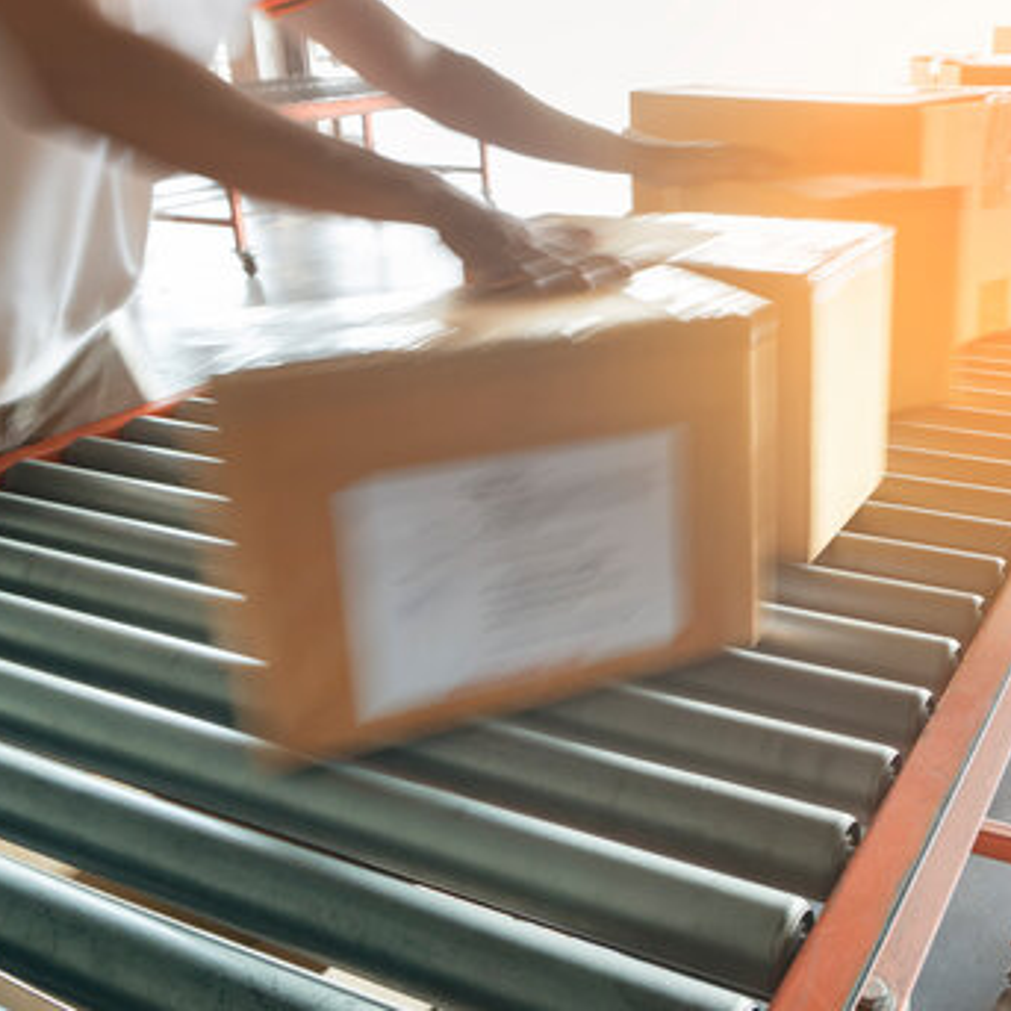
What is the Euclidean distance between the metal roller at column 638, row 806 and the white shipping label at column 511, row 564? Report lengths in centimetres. 17.9 centimetres
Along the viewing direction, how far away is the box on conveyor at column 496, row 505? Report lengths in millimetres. 1257 millimetres
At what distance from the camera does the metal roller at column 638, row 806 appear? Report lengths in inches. 48.1 inches
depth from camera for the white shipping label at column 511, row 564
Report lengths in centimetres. 127.0 centimetres
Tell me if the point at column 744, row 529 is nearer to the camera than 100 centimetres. No
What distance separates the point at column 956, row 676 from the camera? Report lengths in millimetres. 1350 millimetres
